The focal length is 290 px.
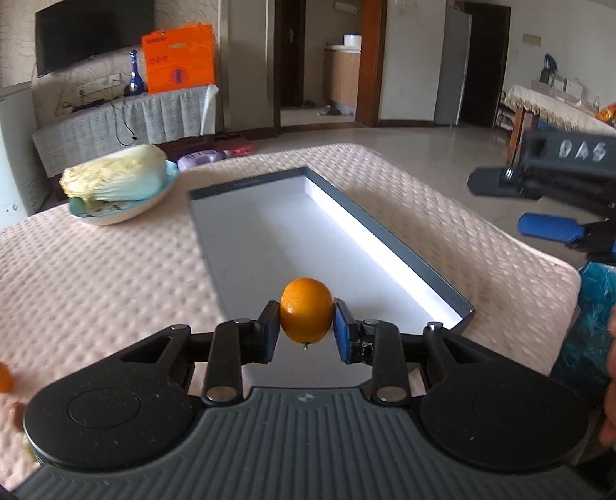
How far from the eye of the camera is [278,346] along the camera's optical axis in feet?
0.716

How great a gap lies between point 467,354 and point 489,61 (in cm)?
440.3

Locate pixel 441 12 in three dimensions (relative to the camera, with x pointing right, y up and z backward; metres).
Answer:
(1.357, 2.316, -1.974)

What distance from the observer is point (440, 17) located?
79.27 inches

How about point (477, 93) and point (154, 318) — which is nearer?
point (154, 318)

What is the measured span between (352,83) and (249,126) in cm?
140.9

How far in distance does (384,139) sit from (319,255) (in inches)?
90.31

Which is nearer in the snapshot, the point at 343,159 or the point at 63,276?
the point at 63,276

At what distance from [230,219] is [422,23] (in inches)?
114.94

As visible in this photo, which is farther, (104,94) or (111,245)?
(104,94)

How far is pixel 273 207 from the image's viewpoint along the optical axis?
1.259 feet

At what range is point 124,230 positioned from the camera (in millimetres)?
343

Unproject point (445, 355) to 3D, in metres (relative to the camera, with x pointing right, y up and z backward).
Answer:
(0.041, -0.034, -0.074)

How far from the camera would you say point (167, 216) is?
37.2 centimetres

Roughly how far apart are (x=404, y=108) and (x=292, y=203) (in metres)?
2.703

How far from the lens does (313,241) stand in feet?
1.080

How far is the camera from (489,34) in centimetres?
253.5

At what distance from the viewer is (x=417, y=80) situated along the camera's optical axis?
2.408 m

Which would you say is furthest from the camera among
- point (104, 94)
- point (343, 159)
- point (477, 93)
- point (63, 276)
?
point (477, 93)

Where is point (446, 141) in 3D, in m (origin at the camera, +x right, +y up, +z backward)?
(1.374, 0.979, -2.474)

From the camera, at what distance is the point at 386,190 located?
0.441m

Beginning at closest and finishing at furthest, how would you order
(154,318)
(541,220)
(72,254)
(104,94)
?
(541,220)
(154,318)
(72,254)
(104,94)

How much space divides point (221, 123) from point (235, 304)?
198.2 centimetres
